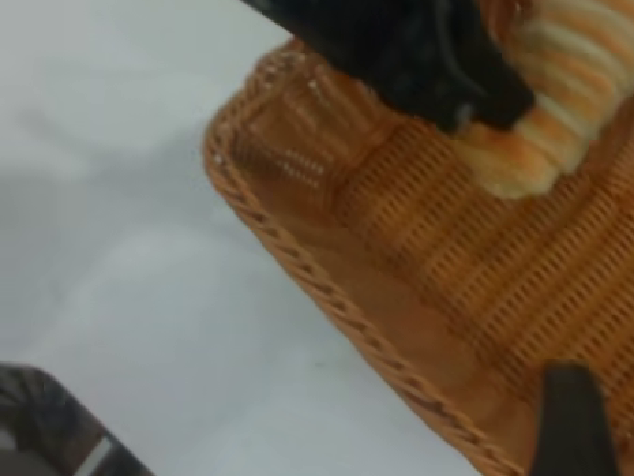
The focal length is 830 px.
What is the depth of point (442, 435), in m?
0.366
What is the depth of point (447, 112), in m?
0.328
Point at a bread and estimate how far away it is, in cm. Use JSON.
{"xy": [573, 51], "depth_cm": 37.0}
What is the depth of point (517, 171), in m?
0.376
